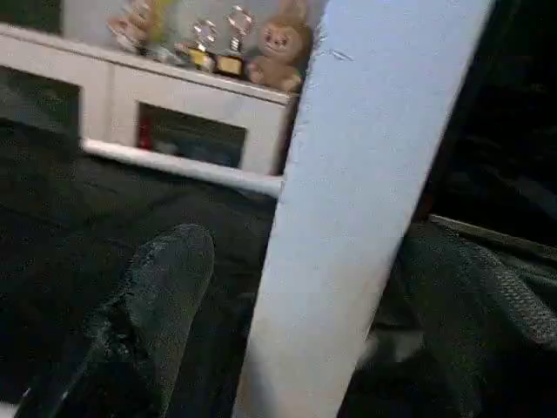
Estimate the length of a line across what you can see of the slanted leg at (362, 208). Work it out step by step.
Actual span ≈ 3.5 cm
Edges: (284, 179), (408, 225)
Span in pixels = sqrt((408 - 284)^2 + (225 - 179)^2) = 132 px
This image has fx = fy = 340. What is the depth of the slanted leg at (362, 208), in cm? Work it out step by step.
Distance = focal length * actual span / span in pixels = 340 * 3.5 / 132 = 9.0 cm
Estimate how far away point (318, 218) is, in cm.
9.1
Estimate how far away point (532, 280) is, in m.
0.645
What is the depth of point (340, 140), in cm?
8.6
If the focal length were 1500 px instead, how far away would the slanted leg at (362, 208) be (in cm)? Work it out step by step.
Distance = focal length * actual span / span in pixels = 1500 * 3.5 / 132 = 39.8 cm
